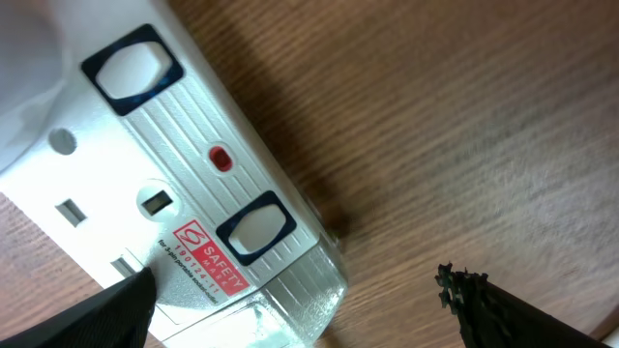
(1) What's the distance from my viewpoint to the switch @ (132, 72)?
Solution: 79 mm
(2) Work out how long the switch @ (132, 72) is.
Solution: 18 mm
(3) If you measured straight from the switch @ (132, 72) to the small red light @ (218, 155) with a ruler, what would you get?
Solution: 30 mm
